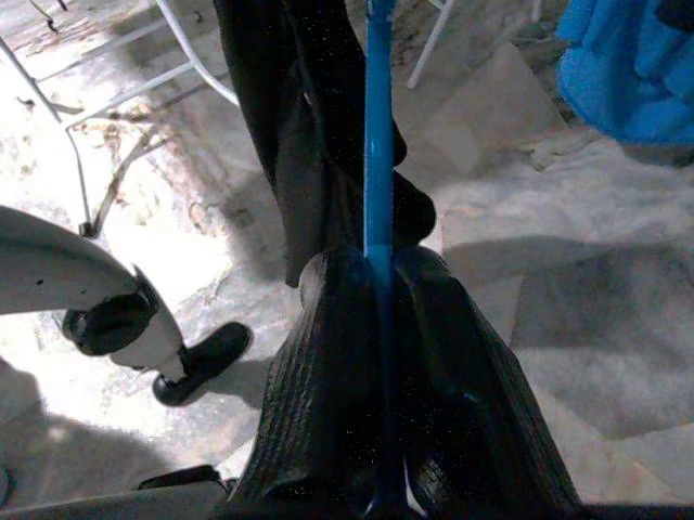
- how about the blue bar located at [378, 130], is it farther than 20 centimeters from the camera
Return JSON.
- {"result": false}
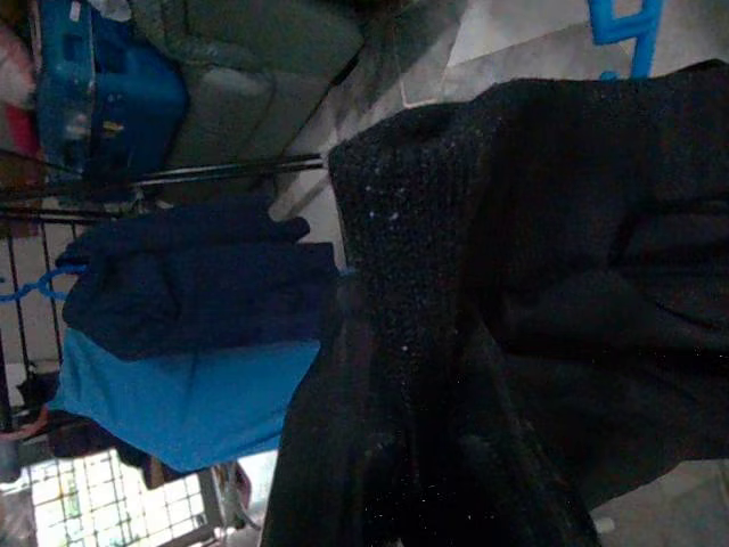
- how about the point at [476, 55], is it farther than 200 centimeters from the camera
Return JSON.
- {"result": false}
